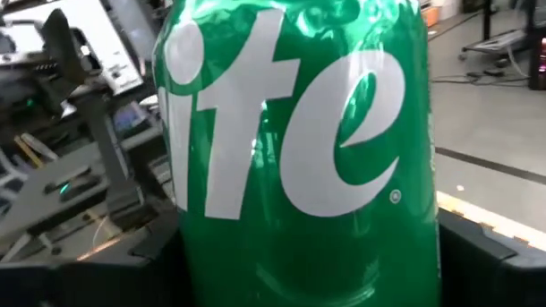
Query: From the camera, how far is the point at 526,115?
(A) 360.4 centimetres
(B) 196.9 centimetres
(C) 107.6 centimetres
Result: B
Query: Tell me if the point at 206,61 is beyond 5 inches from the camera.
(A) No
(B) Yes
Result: A
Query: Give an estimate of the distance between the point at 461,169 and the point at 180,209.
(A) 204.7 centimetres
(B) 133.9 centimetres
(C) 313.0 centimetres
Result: A
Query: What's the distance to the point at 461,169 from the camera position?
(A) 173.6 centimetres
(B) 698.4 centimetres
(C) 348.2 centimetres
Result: A
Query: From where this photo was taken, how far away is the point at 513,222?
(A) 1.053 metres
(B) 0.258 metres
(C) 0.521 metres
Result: B
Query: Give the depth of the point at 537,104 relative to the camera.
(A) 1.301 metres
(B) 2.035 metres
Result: B
